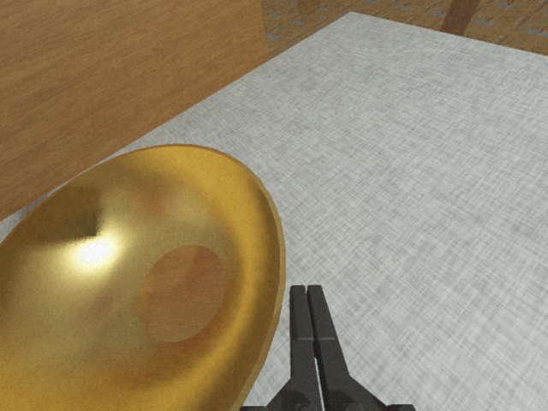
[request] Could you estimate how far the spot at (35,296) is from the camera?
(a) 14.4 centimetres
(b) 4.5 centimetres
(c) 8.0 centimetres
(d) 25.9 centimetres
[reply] (a) 14.4 centimetres
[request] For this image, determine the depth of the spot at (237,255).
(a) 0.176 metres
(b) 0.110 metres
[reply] (a) 0.176 metres
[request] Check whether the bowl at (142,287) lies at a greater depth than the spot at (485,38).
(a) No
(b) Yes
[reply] (a) No
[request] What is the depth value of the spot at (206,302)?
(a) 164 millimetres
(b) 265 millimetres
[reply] (a) 164 millimetres
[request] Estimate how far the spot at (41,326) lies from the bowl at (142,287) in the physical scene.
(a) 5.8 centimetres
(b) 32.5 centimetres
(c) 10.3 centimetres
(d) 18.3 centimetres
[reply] (a) 5.8 centimetres
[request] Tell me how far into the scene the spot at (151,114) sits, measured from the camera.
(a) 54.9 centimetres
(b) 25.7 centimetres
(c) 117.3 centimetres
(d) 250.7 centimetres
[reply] (a) 54.9 centimetres
